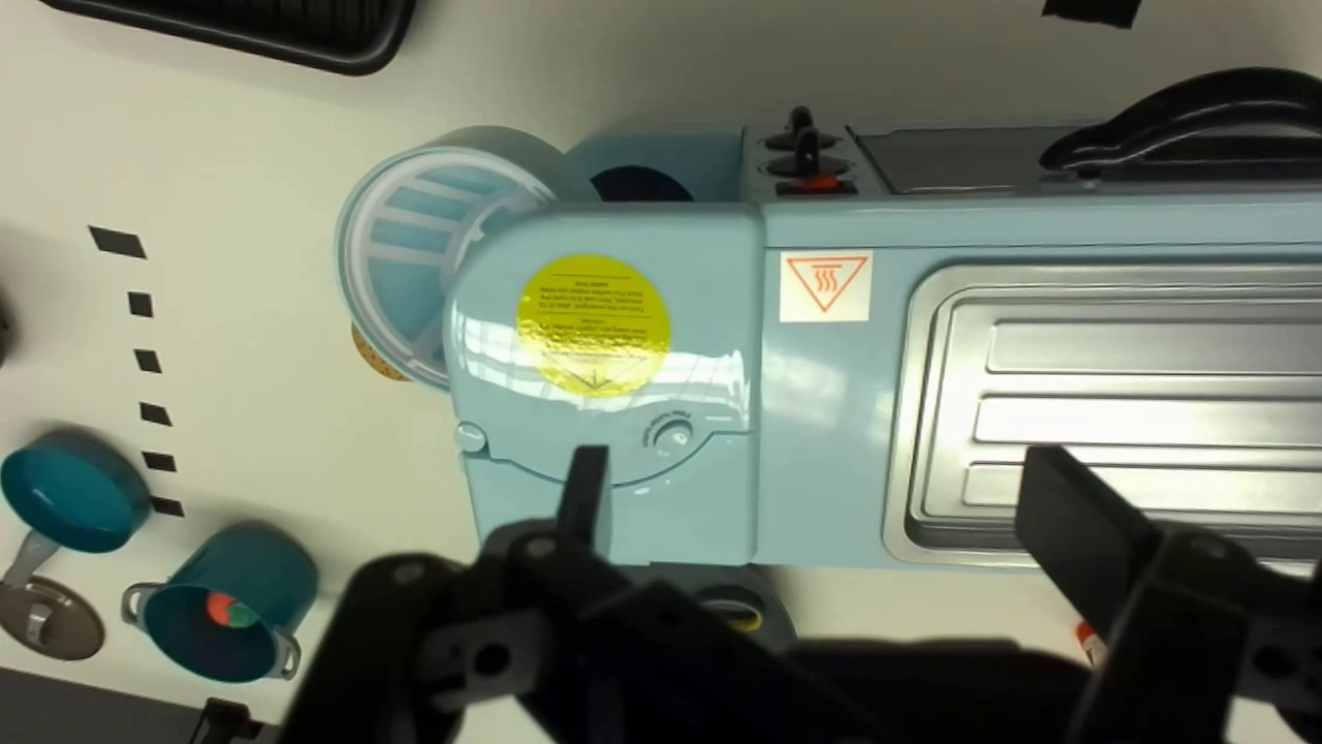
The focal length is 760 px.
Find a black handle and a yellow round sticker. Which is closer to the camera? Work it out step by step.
Black handle: pixel (1236, 96), depth ≈ 27.5 cm
Yellow round sticker: pixel (594, 321), depth ≈ 31.3 cm
Compare the depths: 27.5 < 31.3
Answer: black handle
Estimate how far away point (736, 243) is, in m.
0.293
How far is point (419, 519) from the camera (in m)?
0.641
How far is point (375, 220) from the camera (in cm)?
32.4
